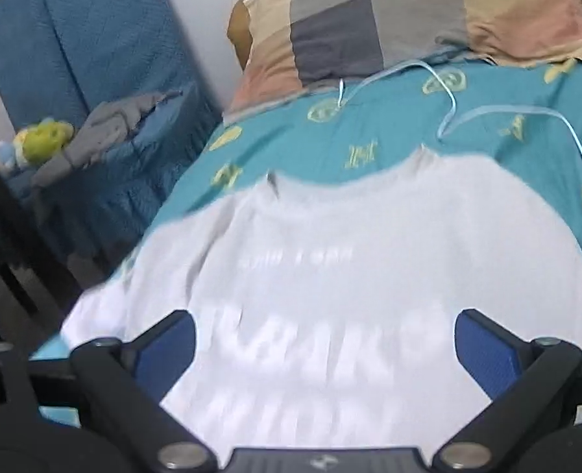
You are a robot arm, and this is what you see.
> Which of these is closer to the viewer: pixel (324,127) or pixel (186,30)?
pixel (324,127)
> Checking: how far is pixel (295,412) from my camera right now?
about 33 cm
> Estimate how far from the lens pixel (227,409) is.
about 36 cm
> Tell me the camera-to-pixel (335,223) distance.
about 49 cm
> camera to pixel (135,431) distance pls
about 6 cm
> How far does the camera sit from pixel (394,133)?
about 63 cm
